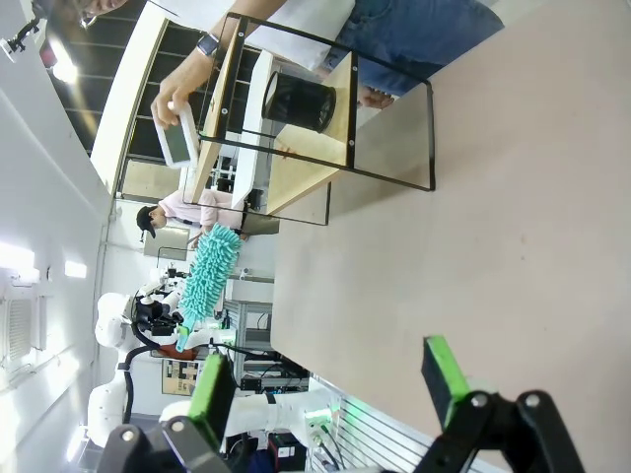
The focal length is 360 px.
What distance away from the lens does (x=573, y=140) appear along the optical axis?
1.025 ft

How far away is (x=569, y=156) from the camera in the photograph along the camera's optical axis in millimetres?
318

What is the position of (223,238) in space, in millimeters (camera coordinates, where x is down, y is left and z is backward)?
(-11, 224, -839)

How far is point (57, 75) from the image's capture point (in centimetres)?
399.6

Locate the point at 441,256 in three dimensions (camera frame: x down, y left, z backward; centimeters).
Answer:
(2.0, -18.6, -50.7)

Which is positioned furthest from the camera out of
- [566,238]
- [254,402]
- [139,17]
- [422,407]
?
[139,17]

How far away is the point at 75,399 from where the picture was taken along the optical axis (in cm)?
372.3

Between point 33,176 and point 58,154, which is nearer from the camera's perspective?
point 33,176

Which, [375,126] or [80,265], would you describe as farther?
[80,265]

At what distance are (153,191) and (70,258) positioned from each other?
7.732 ft

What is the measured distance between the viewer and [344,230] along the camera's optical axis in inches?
31.89

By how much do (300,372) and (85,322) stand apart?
367.0cm

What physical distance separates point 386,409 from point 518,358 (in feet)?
0.943

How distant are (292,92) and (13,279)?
2.956 metres

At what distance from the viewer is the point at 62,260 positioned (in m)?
3.318

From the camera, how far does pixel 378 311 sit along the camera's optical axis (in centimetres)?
64.5

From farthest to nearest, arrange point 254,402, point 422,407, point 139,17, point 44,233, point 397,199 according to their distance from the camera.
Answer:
point 139,17 → point 44,233 → point 254,402 → point 397,199 → point 422,407

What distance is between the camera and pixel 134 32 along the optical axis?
4.832 meters

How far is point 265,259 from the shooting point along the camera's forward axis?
350.6cm

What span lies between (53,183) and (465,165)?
3.708 meters

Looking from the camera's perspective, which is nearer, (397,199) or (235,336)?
(397,199)

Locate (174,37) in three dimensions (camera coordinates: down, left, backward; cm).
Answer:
(-380.2, 263.0, -544.0)

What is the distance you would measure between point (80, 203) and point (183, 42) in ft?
12.181
